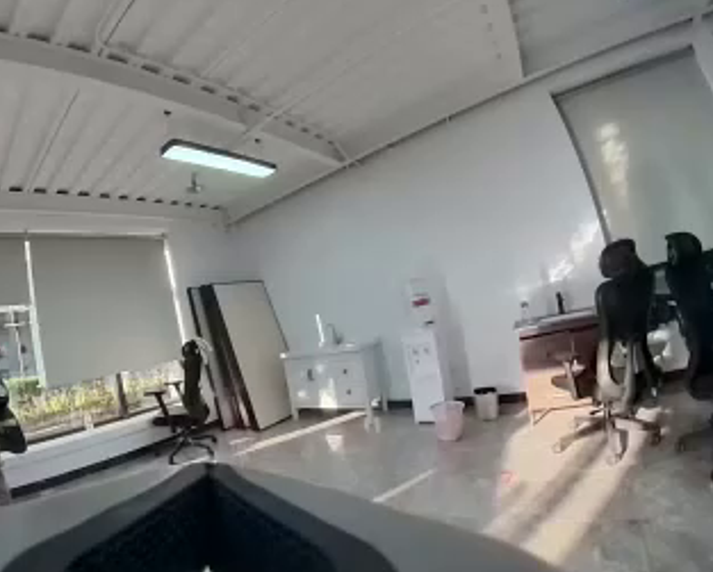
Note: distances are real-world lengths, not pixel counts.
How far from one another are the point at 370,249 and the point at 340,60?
80.02 inches

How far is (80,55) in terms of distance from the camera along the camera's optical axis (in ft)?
4.297

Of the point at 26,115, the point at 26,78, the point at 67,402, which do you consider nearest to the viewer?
the point at 26,78

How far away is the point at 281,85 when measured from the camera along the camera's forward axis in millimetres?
2454

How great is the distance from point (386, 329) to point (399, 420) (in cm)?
98.0

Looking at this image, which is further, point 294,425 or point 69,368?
point 294,425

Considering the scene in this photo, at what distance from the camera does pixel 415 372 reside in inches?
131.63

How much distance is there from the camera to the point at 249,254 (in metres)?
4.764

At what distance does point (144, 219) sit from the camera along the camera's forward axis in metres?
3.538

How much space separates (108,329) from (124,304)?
36.6 cm

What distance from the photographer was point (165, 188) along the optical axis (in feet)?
11.166

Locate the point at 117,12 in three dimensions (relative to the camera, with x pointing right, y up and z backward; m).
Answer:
(-1.076, 1.466, -1.213)

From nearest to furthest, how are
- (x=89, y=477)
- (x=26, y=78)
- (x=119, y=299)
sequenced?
(x=26, y=78) → (x=89, y=477) → (x=119, y=299)

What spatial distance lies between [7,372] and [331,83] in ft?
12.932

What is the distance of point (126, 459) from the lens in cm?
270.0

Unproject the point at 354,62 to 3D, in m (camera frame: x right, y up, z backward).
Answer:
(0.081, 1.663, -2.439)

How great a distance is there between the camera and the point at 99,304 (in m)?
2.994

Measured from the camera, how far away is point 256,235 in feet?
15.375

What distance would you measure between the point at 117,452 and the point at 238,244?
3.257 meters

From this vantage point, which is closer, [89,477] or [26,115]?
[26,115]

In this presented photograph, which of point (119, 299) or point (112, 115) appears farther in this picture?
point (119, 299)

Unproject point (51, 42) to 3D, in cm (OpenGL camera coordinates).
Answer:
(-148.2, 139.3, -113.4)

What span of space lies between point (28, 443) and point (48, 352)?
948mm
